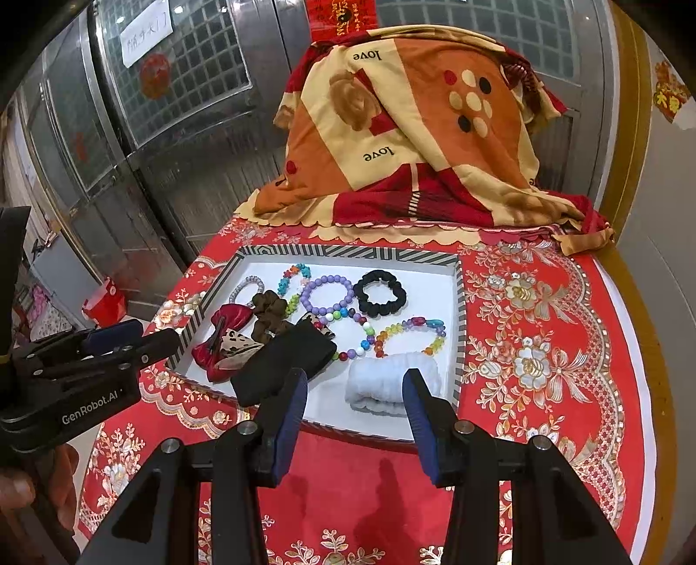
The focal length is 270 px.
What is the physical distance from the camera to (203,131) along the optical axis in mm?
630

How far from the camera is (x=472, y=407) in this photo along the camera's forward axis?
231mm

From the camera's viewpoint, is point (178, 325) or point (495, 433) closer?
point (495, 433)

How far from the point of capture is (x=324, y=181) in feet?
1.575

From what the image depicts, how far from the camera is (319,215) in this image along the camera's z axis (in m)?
0.459

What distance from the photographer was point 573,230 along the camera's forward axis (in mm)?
345

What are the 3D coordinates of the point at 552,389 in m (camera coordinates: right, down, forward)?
(0.216, 0.086, 0.218)

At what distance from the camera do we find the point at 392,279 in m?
0.335

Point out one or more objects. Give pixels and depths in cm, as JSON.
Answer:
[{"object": "white scrunchie", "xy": [394, 383], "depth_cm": 22.4}, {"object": "bench", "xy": [544, 348], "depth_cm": 25.0}]

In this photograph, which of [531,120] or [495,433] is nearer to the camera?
[495,433]

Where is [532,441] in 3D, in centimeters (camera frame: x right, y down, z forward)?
(5.9, 4.3, 6.5)

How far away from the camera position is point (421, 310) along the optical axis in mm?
312

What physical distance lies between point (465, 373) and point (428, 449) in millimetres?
202

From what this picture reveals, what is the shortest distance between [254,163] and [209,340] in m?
0.650

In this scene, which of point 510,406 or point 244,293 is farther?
point 244,293

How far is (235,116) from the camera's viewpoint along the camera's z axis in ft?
1.909

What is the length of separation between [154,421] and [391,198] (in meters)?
0.506

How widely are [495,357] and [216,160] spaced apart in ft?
3.089
